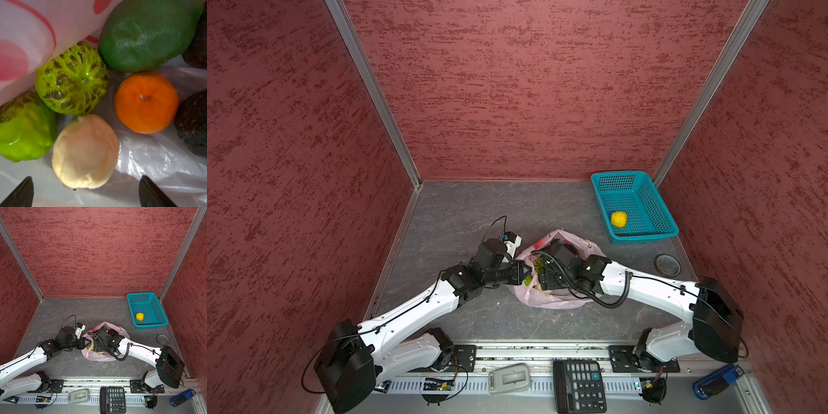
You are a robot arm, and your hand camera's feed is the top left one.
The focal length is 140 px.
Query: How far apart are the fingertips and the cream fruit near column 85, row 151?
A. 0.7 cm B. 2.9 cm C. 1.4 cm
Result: B
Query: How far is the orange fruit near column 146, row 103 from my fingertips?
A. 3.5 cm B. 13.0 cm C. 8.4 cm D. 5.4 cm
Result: C
